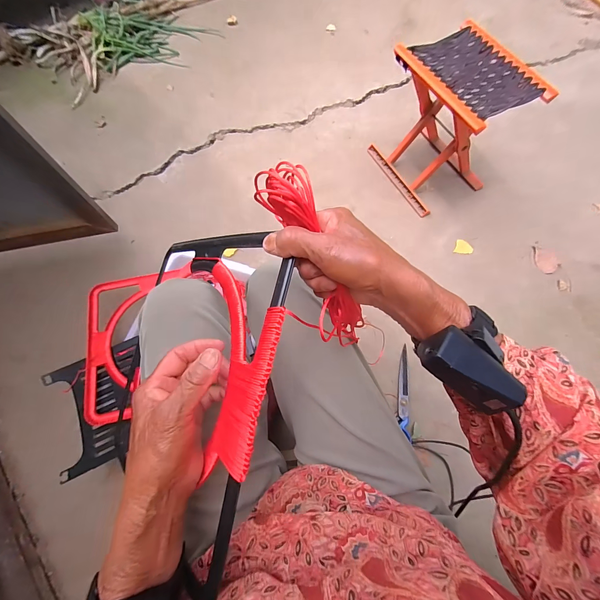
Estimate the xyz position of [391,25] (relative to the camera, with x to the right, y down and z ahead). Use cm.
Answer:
(41.4, -124.3, 131.7)

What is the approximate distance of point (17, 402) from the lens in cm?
76.7

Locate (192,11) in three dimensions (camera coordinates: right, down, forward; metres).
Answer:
(-0.483, -1.306, 1.332)

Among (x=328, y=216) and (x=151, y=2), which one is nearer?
(x=328, y=216)

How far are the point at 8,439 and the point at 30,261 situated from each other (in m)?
0.469

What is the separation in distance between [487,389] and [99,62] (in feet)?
5.444

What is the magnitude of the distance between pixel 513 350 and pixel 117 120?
1.402m

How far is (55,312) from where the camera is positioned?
2.809ft

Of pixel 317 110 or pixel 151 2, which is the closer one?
pixel 317 110

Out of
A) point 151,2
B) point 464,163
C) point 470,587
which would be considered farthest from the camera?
point 151,2

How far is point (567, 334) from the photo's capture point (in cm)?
81.4

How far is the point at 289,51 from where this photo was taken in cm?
121.9

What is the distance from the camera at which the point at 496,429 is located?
0.243 metres

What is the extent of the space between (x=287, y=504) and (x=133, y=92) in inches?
57.70

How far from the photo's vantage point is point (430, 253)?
906mm

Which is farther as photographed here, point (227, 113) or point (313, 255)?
point (227, 113)

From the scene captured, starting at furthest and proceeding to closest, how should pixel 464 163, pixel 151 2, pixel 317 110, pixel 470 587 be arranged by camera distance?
pixel 151 2 > pixel 317 110 > pixel 464 163 > pixel 470 587

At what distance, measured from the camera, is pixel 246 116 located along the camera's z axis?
1104mm

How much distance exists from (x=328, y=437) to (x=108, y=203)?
3.243 feet

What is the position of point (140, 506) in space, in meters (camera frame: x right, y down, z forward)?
(-0.114, 0.149, 0.212)

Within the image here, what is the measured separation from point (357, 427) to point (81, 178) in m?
1.143

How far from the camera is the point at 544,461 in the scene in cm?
21.6

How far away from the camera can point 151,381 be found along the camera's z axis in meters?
0.255
